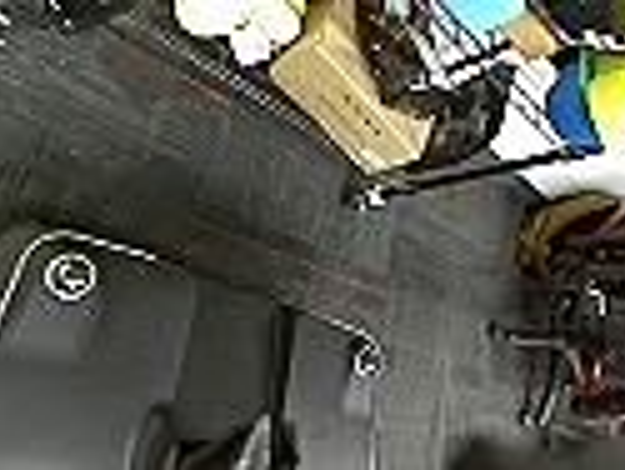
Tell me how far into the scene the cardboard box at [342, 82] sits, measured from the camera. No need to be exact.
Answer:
Approx. 815 millimeters.
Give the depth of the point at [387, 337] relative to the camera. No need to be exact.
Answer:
Approx. 1324 millimeters.
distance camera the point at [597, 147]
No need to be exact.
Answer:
Approx. 681 millimeters.
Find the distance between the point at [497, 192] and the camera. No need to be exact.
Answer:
Approx. 1812 millimeters.
